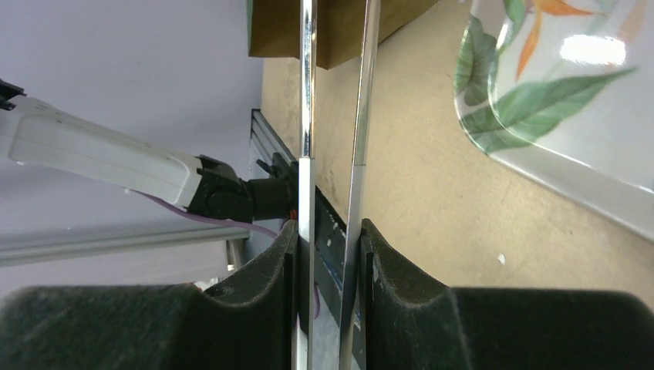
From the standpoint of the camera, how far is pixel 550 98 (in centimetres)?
16.1

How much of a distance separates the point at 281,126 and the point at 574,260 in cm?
47.6

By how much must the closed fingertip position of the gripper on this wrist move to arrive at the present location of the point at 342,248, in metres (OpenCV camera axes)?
(0.013, 0.052, 0.232)

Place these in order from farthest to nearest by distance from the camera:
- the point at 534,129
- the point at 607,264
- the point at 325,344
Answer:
1. the point at 325,344
2. the point at 534,129
3. the point at 607,264

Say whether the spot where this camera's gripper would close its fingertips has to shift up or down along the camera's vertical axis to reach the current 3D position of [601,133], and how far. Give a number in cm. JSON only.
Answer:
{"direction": "up", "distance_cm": 4.0}

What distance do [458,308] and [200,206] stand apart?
43.0cm

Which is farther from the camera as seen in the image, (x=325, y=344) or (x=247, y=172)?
(x=247, y=172)

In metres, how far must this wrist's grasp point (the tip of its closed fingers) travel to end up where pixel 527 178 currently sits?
0.113

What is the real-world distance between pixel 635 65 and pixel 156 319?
18.0cm

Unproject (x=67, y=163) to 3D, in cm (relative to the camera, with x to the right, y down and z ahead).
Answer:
(-28.2, -2.7, 34.8)

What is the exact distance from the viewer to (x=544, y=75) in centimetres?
16.3

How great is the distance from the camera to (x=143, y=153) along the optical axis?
1.218 ft

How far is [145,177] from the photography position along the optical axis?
38.3cm

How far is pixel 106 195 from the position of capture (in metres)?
0.678

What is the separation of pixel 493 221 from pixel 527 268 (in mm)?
32

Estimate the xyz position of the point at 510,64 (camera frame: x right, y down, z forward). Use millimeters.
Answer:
(96, -68, 179)

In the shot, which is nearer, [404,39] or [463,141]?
[463,141]

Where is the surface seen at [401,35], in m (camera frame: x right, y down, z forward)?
(0.055, -0.123, 0.265)

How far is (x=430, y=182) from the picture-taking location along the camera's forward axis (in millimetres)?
249

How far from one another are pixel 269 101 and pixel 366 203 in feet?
1.210

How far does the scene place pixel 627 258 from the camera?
0.461ft

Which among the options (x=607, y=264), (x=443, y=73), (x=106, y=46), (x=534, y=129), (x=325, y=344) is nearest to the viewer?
(x=607, y=264)

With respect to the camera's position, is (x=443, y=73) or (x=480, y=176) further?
(x=443, y=73)

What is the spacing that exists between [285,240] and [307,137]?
1.43 inches

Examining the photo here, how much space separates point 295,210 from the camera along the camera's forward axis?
0.484 m

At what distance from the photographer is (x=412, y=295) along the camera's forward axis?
0.222 feet

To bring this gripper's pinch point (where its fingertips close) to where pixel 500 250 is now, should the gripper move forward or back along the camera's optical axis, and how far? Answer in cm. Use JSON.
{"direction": "forward", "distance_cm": 4.8}
